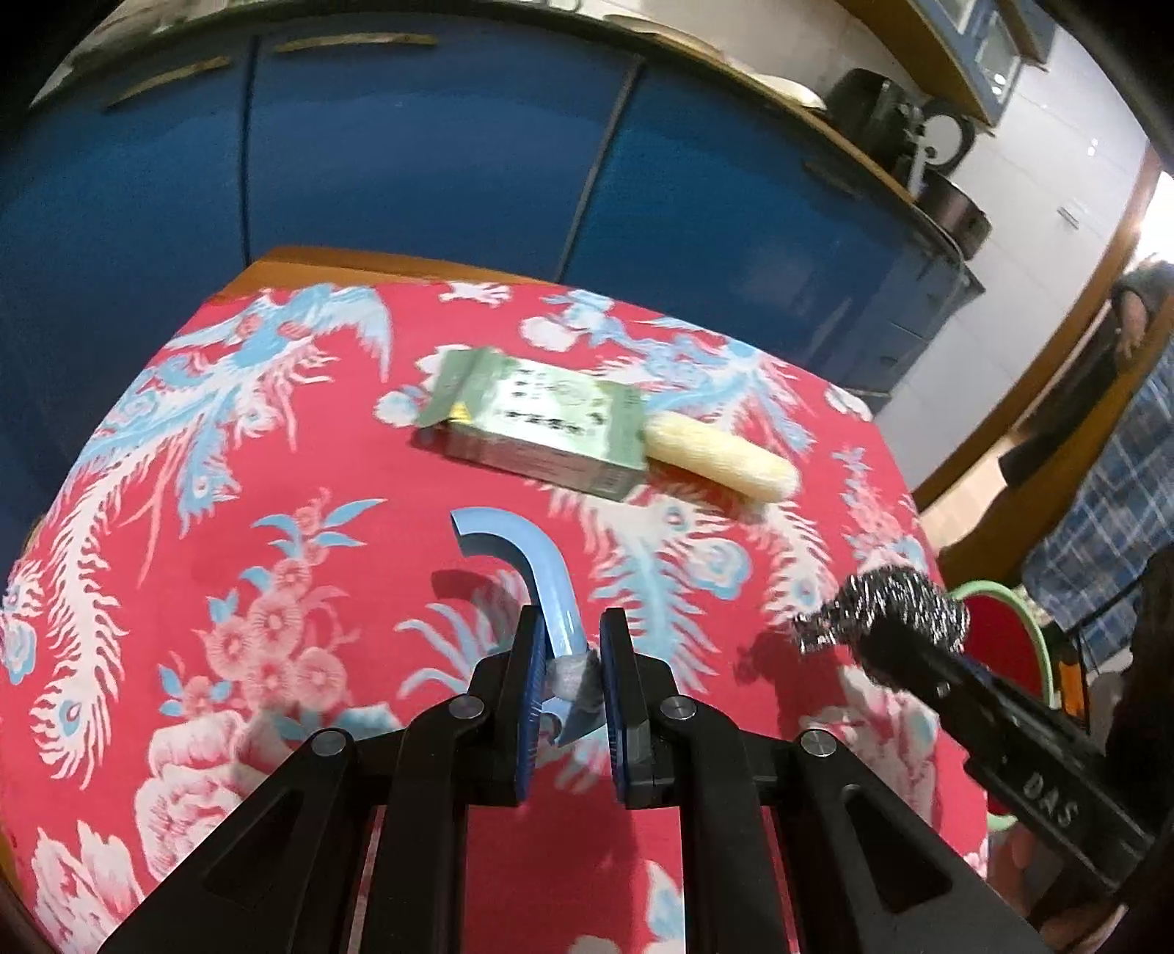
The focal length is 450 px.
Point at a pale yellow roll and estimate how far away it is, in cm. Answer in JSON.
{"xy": [723, 459], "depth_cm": 20.4}
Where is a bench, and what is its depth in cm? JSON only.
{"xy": [221, 456], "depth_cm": 16.5}
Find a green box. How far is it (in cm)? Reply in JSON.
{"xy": [544, 430], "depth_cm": 19.3}
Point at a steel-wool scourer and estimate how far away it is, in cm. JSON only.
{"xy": [885, 606], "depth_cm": 13.2}
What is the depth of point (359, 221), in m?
0.366
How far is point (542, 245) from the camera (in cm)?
48.2
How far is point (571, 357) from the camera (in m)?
0.273
